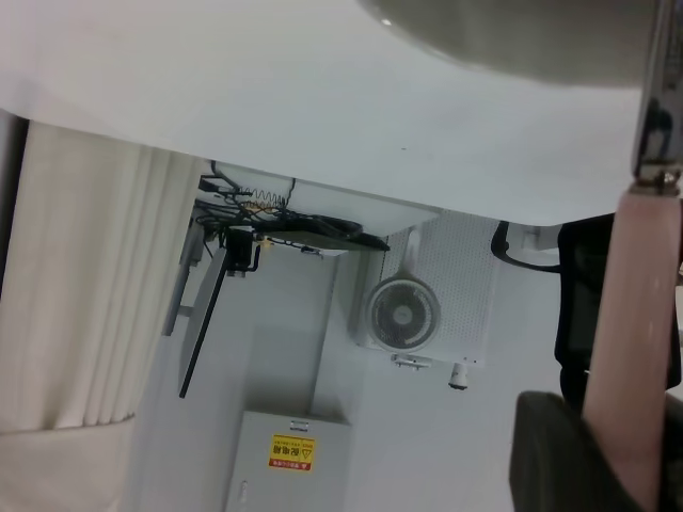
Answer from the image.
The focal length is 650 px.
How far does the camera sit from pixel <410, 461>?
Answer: Around 233.6 centimeters
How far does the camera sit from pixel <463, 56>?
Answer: Around 33.0 centimeters
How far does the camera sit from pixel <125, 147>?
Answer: Around 70.9 centimeters
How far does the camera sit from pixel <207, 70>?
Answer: Around 41.7 centimeters
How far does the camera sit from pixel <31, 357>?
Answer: Around 69.3 centimeters
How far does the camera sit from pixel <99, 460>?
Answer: Around 74.9 centimeters
